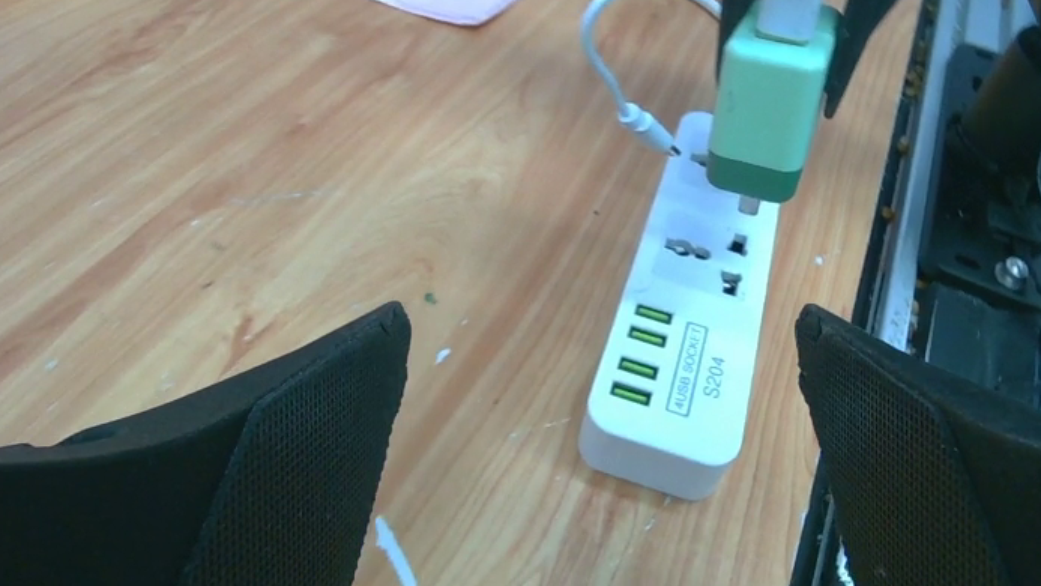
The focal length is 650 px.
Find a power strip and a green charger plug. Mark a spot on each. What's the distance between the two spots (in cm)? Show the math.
Power strip: pixel (664, 421), depth ≈ 19.7 cm
Green charger plug: pixel (766, 113), depth ≈ 16.8 cm
Offset across the image ≈ 9.1 cm
Depth offset = 19.7 − 16.8 = 2.9 cm
Distance = √(offset across the image² + depth offset²) = √(9.1² + 2.9²) = 9.6 cm
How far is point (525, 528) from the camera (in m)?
0.20
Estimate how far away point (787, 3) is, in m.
0.16
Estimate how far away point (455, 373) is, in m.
0.23
